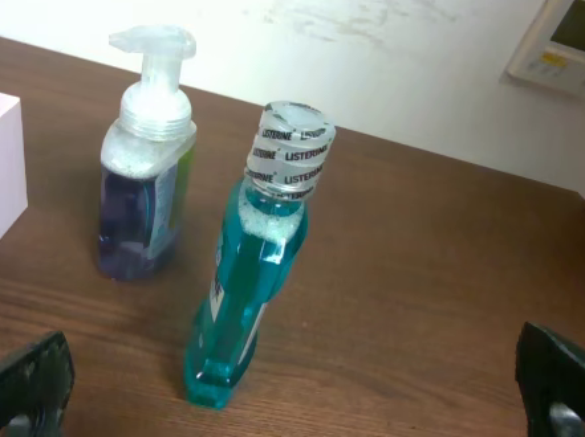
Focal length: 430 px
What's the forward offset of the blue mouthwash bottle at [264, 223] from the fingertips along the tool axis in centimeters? Roughly 9 cm ahead of the tips.
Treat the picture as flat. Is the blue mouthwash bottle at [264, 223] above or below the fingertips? In the picture, the blue mouthwash bottle at [264, 223] is above the fingertips.
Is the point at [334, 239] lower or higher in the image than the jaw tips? In the image, the point at [334, 239] appears higher than the jaw tips.
